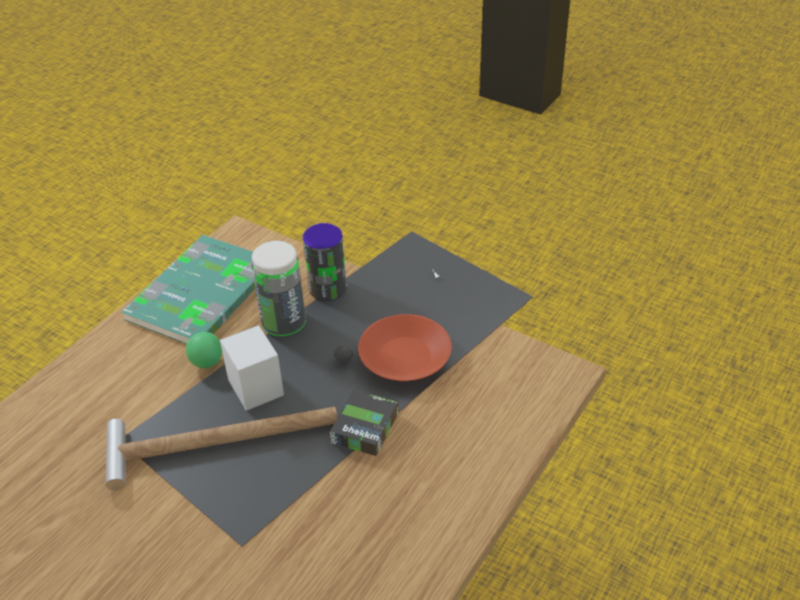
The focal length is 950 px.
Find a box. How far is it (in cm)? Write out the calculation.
Location: (252, 367)
Edges: (240, 333), (265, 401)
Apparent span = √((265 - 240)² + (401 - 333)²) = 72 px
Real span ≈ 10.9 cm
Depth = focal length · real span / apparent span = 950 · 10.9 / 72 = 143.8 cm
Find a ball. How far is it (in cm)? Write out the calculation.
Location: (204, 350)
Edges: (186, 350), (221, 350)
Apparent span = 221 - 186 = 35 px
Real span ≈ 5.3 cm
Depth = focal length · real span / apparent span = 950 · 5.3 / 35 = 143.9 cm
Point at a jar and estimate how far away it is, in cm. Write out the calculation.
Location: (278, 288)
Edges: (271, 241), (286, 334)
Apparent span = √((286 - 271)² + (334 - 241)²) = 94 px
Real span ≈ 15.5 cm
Depth = focal length · real span / apparent span = 950 · 15.5 / 94 = 156.6 cm
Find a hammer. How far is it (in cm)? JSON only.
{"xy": [200, 439], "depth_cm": 137.3}
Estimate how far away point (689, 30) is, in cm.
364.5
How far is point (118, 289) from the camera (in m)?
2.617
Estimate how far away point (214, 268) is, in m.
1.663
